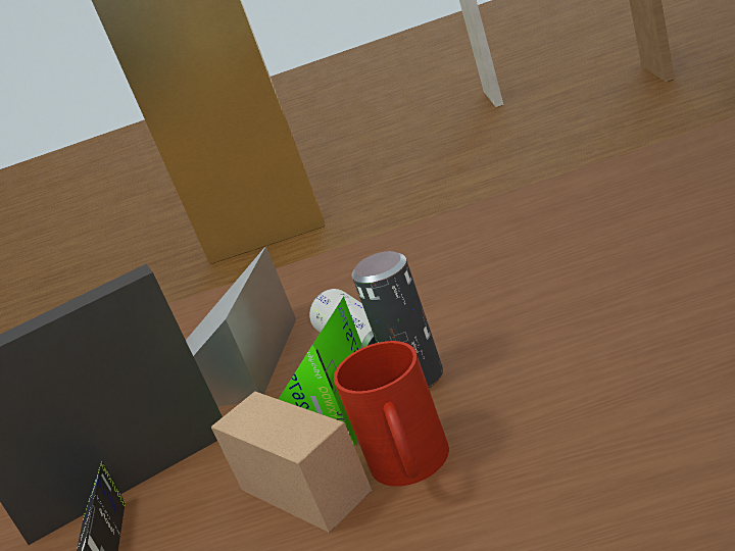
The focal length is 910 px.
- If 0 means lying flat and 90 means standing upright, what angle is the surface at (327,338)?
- Roughly 90 deg.
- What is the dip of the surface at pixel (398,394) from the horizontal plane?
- Roughly 90 deg.
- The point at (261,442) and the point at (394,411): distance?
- Roughly 12.0cm.
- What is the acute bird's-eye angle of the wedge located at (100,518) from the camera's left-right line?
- Roughly 81 deg.
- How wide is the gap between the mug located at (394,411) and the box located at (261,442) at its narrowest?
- Roughly 1.0cm.
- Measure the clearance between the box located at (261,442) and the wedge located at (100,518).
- Roughly 11.8cm.
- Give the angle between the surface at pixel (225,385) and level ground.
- Roughly 90 deg.
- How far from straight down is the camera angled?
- Roughly 64 deg.
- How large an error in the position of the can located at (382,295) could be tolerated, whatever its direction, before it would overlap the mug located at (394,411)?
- Roughly 5.5cm.
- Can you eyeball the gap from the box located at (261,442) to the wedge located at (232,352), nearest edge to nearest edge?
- Roughly 11.0cm.
